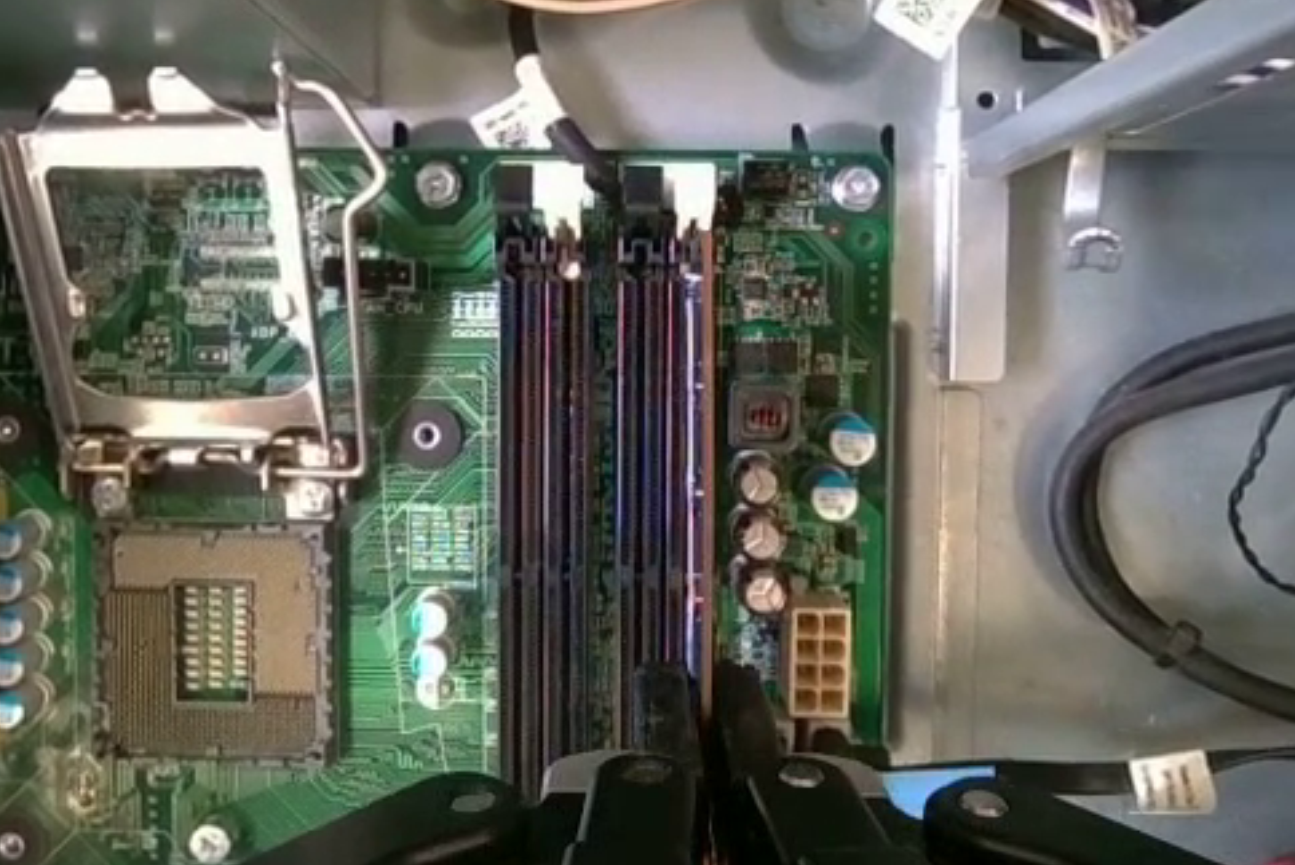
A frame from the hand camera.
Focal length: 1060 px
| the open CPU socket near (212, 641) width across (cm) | 4.0 |
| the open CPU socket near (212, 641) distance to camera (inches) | 7.4 |
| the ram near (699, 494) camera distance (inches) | 6.9 |
